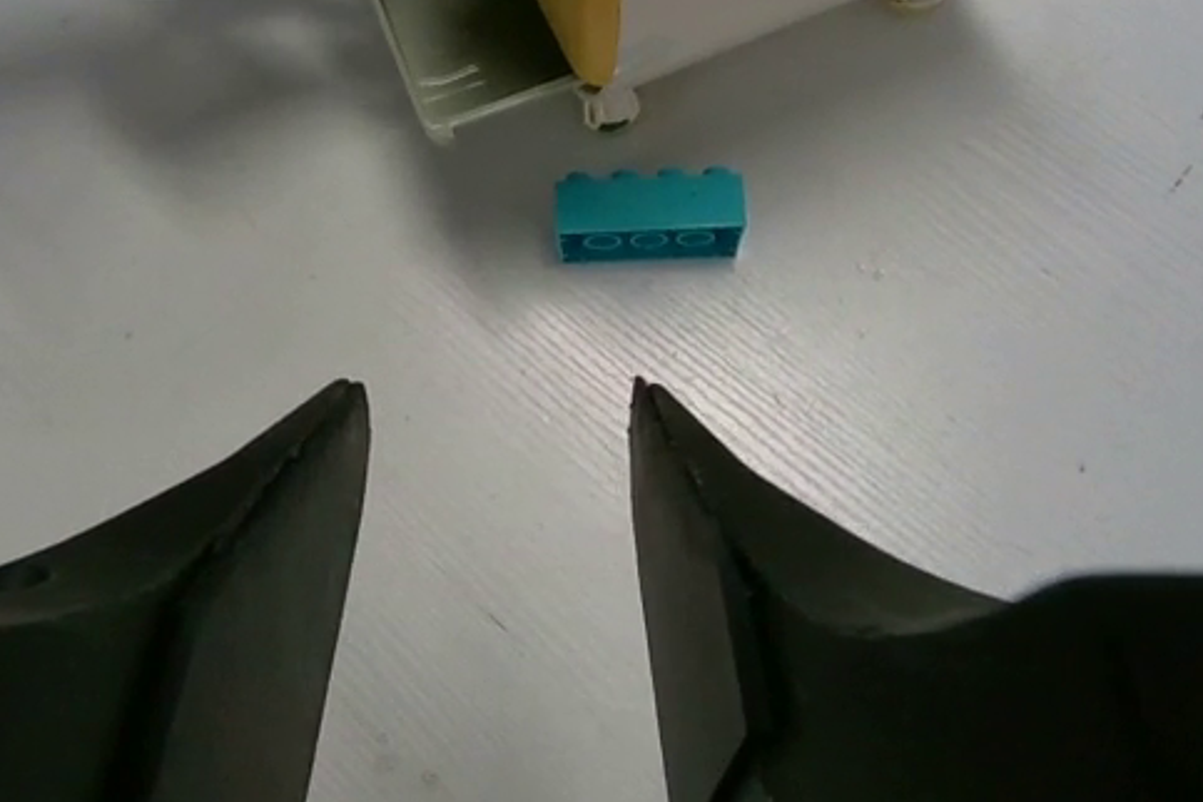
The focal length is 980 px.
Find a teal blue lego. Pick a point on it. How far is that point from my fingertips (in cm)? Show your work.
Where the fingertips would meet: at (497, 407), depth ≈ 14.9 cm
Teal blue lego: at (673, 215), depth ≈ 32.6 cm
Forward = object depth - fingertip depth = 32.6 - 14.9 = 17.7 cm
Right of the fingertips ≈ 5.1 cm
Down from the fingertips ≈ -4.4 cm
Total distance = sqrt(forward^2 + right^2 + down^2) = sqrt(17.7^2 + 5.1^2 + (-4.4)^2) = 18.9 cm
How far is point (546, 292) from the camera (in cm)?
35.3
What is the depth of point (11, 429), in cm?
35.4
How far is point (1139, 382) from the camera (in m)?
0.326
